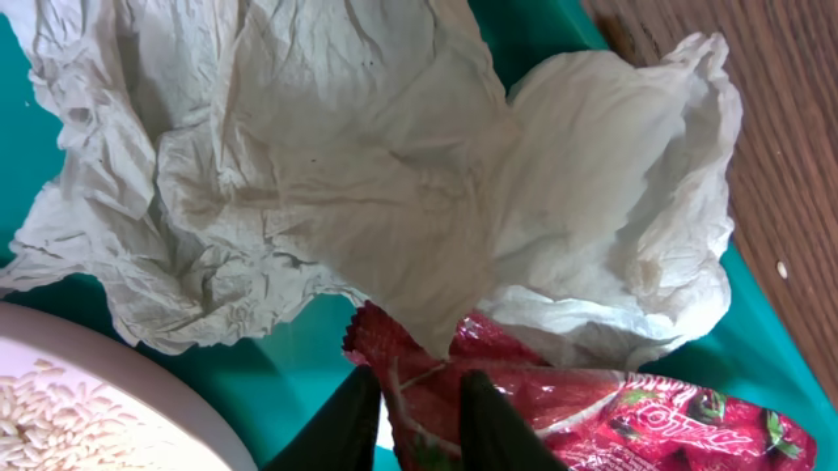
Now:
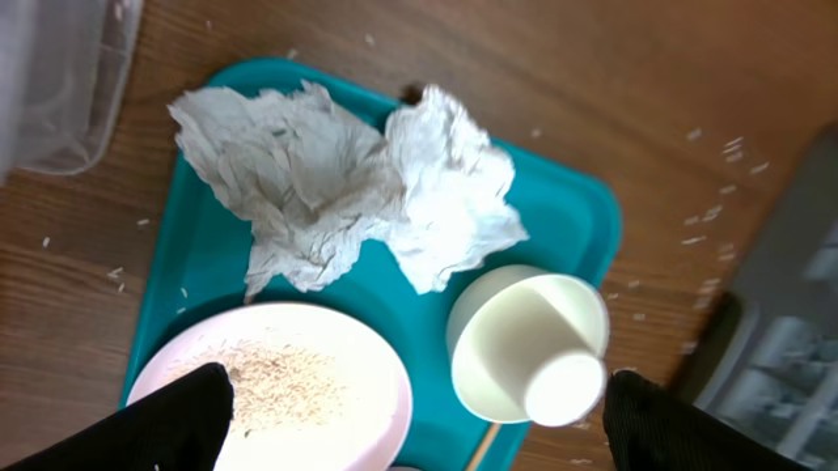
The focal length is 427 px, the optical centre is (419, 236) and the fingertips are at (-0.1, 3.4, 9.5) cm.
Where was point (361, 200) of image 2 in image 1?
[333, 239]
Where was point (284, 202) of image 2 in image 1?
[177, 124]
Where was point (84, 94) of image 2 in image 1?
out of view
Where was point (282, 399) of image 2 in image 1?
out of view
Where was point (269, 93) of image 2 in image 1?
out of view
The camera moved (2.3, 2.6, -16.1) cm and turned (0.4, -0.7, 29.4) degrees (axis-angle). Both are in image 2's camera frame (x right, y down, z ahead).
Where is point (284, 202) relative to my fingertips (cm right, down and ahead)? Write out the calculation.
Match in image 1: (177, 124)
Lens distortion: small
With the camera's turn undone = (177, 124) rotated by (-0.4, 0.7, -29.4) degrees = (161, 259)
Parallax in x = 161 - 284 = -123 px
Pixels from centre = 161 - 419 = -258 px
Depth = (focal length * move right - pixels from centre * move ahead) / parallax = (427 * 2.3 - (-258) * (-16.1)) / (-123) = (982.1 - 4153.8) / (-123) = -3171.7 / (-123) = 25.8 cm
Right of the camera = (x - centre x) * depth / focal length = (284 - 419) * 25.8 / 427 = -8.2 cm
Down from the camera = (y - centre y) * depth / focal length = (202 - 236) * 25.8 / 427 = -2.1 cm
Offset = (right, down, depth) - fingertips = (-8.2, -2.1, 25.8) - (-0.1, 3.4, 9.5) = (-8.1, -5.5, 16.3) cm
Between the fingers? no
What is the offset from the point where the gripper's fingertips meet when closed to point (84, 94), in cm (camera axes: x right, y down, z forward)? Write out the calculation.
Match in image 1: out of view, so can't triangulate
Depth by eye ≈ 21.6 cm
Right of the camera ≈ -17.2 cm
Down from the camera ≈ -7.3 cm
Offset = (right, down, depth) - fingertips = (-17.2, -7.3, 21.6) - (-0.1, 3.4, 9.5) = (-17.1, -10.7, 12.1) cm
Between the fingers? no
